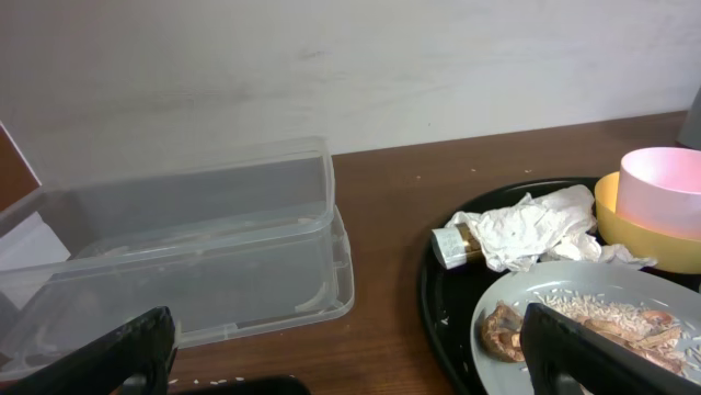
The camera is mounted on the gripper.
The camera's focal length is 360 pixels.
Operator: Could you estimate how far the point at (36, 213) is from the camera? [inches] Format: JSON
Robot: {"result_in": 14.4}
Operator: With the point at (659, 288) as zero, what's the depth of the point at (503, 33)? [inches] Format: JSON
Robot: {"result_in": 10.4}
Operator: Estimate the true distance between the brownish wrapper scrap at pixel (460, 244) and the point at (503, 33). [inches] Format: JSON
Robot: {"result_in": 15.1}
